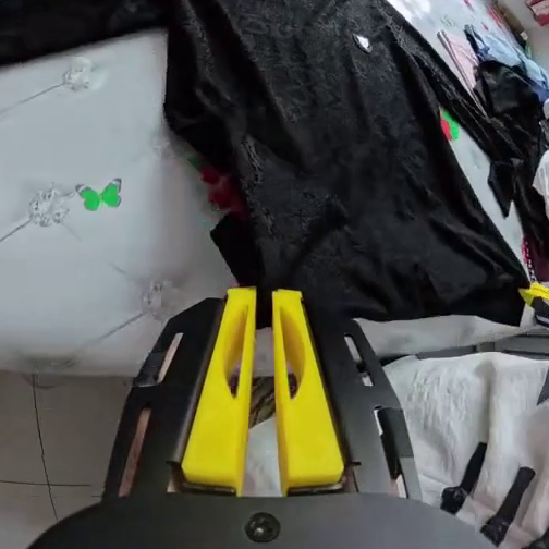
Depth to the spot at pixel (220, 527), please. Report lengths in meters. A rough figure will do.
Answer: 0.04 meters.
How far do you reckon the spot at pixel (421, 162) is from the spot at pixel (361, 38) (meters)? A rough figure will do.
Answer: 0.24 meters.
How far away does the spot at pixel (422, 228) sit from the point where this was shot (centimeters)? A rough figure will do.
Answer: 41 centimeters.
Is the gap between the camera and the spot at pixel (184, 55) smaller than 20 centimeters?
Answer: No.
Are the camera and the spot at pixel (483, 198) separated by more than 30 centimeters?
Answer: Yes.
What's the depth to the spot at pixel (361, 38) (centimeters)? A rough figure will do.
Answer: 43 centimeters.
